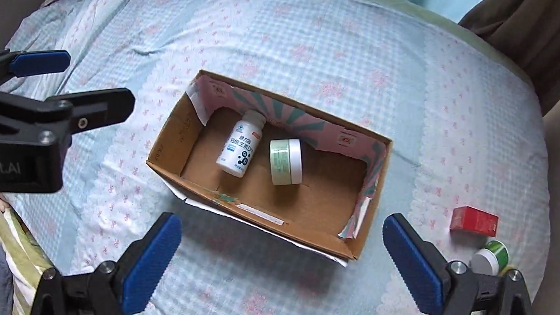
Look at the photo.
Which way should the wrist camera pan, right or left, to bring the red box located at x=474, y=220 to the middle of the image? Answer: Right
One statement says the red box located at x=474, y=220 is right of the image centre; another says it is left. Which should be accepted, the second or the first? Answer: The first
